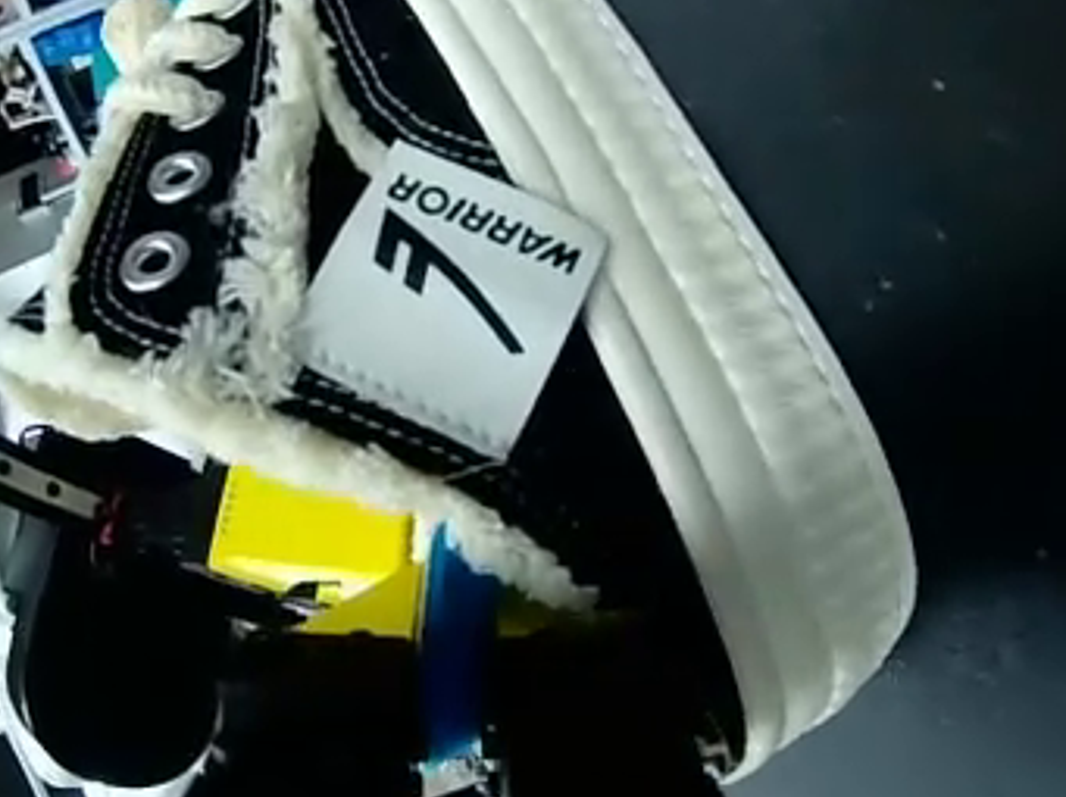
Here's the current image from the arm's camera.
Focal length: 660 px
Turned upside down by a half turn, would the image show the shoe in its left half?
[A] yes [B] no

A

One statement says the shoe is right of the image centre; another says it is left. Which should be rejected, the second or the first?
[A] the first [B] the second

B

